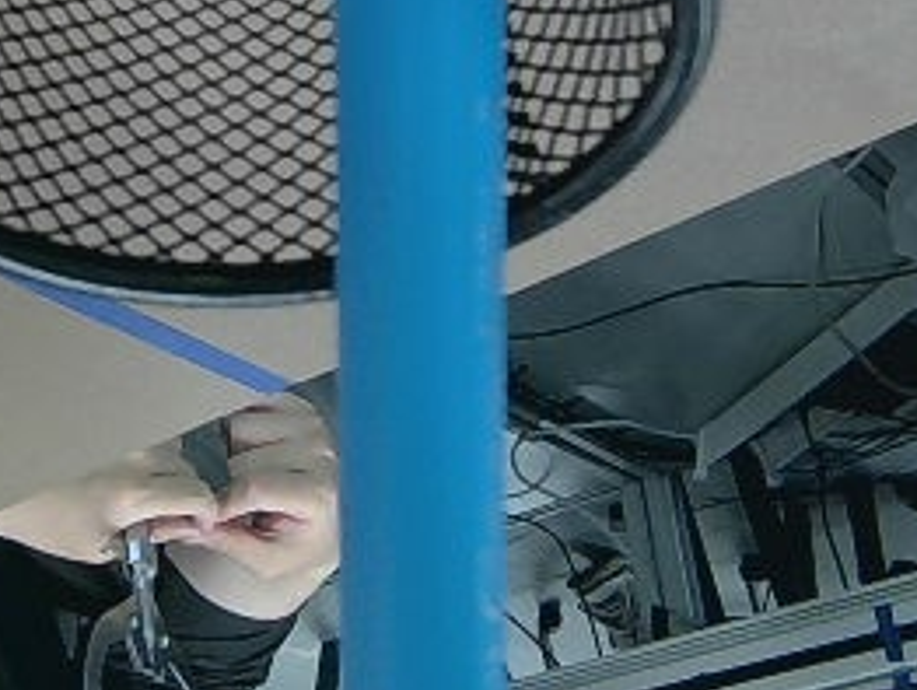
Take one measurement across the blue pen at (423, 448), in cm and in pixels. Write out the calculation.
Actual size ≈ 1.2 cm
Endpoints: (341, 448), (505, 448)
Apparent size = 505 − 341 = 164 px
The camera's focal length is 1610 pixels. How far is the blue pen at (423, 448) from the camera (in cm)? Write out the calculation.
Distance = focal length × actual size / apparent size = 1610 × 1.2 / 164 = 11.8 cm
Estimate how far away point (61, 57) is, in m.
0.198
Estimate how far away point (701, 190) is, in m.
0.361
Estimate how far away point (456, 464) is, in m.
0.116
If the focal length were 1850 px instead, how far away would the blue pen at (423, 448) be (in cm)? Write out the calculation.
Distance = focal length × actual size / apparent size = 1850 × 1.2 / 164 = 13.5 cm
